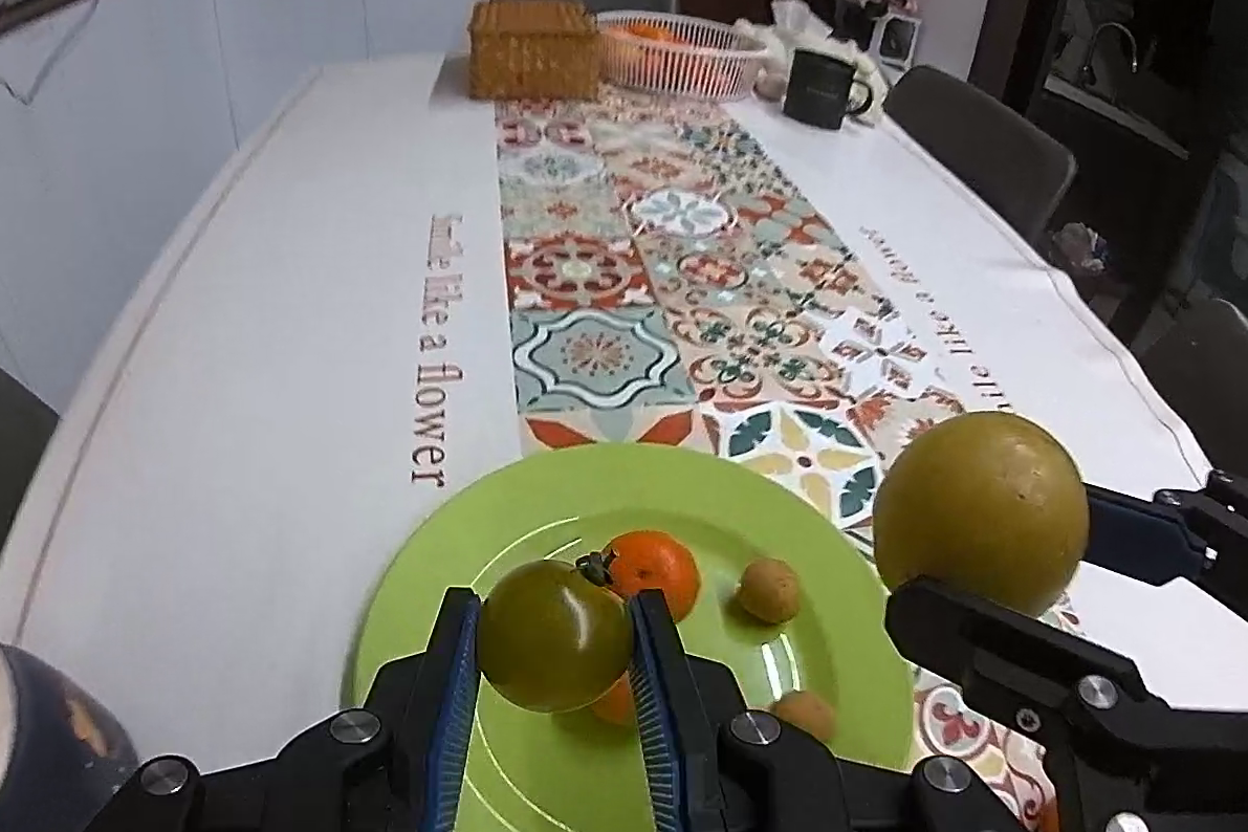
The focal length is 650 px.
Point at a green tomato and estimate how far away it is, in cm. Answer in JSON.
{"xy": [551, 632], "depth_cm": 10.1}
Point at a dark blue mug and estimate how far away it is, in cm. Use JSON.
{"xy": [45, 756], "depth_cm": 13.4}
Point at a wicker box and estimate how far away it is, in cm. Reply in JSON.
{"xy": [534, 50], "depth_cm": 64.7}
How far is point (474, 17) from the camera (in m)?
0.680
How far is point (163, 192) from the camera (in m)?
1.185
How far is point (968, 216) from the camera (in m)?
0.583
